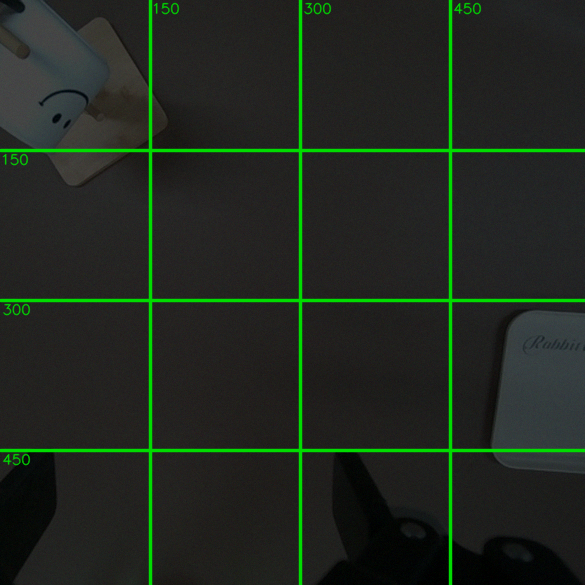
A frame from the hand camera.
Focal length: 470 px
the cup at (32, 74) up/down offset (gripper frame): up: 20.8 cm
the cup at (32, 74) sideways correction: left: 13.0 cm
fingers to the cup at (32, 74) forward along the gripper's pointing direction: 19.5 cm
